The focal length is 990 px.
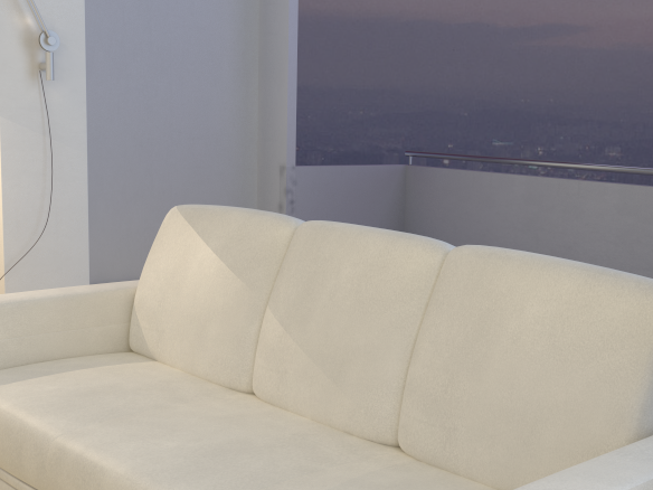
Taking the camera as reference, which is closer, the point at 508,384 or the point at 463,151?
the point at 508,384

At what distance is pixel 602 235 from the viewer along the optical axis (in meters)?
6.16

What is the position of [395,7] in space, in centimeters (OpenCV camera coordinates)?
(68, -234, 983)

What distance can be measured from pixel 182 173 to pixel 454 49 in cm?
410

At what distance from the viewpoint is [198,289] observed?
295 cm

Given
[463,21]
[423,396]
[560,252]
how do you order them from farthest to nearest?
[463,21] > [560,252] > [423,396]

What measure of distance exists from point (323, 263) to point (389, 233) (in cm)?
21

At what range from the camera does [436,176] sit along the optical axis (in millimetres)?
7243

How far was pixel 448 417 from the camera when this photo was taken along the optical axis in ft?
7.06

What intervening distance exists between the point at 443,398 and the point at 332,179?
16.2 feet

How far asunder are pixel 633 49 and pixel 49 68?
6.97m

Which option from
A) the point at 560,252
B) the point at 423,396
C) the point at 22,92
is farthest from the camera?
the point at 560,252

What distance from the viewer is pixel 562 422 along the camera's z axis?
193cm

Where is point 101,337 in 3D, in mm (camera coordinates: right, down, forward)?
(-705, 292, 3193)

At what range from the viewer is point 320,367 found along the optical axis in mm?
2489

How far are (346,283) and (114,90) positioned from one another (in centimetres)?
412

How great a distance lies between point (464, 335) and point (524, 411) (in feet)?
0.80

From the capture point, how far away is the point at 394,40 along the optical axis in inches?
388

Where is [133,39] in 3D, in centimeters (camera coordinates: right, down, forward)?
(-118, -126, 630)

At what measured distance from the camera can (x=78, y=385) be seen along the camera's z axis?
277cm

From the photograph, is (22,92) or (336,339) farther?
(22,92)

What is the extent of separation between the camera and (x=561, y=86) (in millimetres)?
9636

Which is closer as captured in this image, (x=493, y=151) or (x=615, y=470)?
(x=615, y=470)
